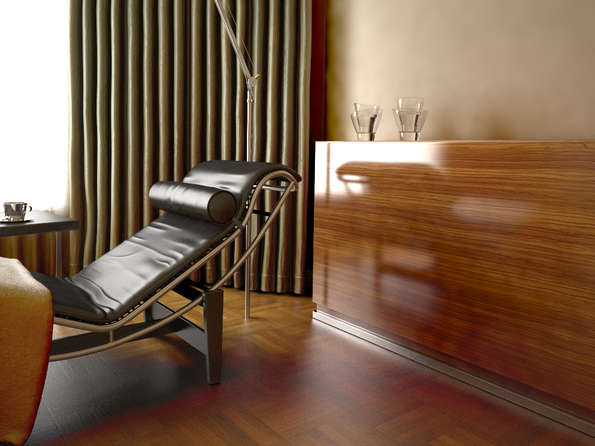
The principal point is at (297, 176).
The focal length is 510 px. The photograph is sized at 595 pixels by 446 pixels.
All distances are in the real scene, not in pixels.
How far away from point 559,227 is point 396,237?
2.23 feet

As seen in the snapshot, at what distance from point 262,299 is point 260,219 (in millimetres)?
466

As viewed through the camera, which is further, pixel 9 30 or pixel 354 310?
pixel 9 30

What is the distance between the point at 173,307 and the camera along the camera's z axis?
2.74m

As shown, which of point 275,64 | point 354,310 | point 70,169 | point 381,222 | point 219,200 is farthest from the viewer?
point 70,169

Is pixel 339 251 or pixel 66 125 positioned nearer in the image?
pixel 339 251

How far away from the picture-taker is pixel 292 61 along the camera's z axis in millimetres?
2968

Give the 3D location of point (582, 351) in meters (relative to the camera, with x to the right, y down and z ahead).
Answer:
(0.87, 0.53, 1.56)

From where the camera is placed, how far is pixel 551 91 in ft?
6.76

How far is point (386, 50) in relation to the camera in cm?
275

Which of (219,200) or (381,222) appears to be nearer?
(219,200)

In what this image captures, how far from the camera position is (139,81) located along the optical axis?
122 inches

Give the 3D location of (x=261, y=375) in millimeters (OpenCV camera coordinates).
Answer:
(-137, 749, 1934)

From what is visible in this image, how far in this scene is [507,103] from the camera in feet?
7.25

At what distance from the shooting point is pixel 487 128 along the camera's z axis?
2.29 m

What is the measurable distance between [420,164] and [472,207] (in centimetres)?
28

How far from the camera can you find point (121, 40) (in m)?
3.11

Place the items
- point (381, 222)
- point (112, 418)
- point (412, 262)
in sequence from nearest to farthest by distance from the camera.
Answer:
point (112, 418) < point (412, 262) < point (381, 222)

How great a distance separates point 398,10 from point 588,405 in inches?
77.4

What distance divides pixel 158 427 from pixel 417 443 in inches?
30.5

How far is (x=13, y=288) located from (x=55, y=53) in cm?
212

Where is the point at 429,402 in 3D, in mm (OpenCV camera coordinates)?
(448, 769, 1745)

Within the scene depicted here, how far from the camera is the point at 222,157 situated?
10.2 feet
